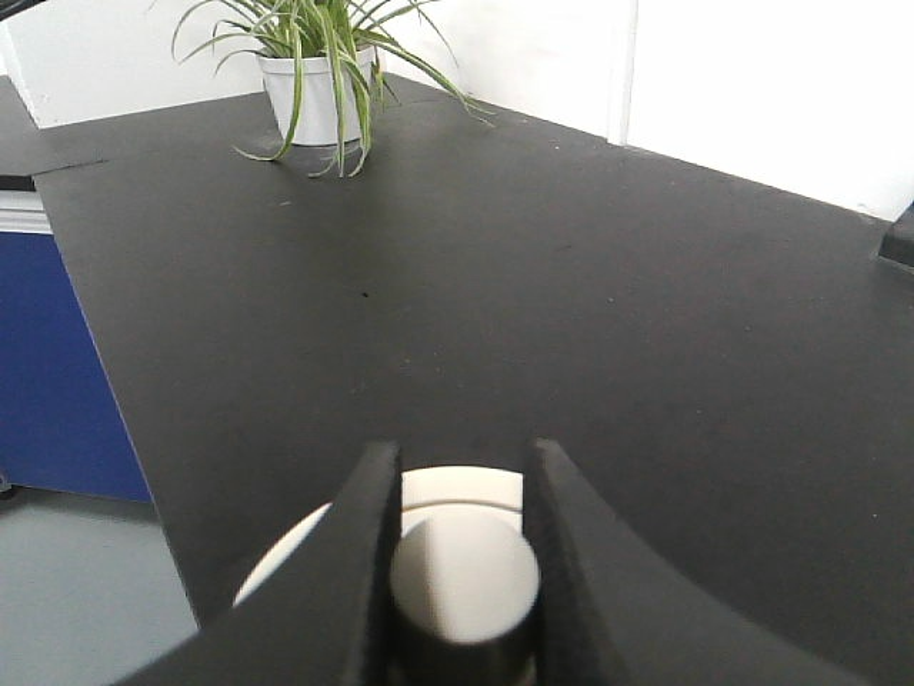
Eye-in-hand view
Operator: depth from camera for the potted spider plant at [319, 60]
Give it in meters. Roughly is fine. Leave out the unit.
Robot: 0.97
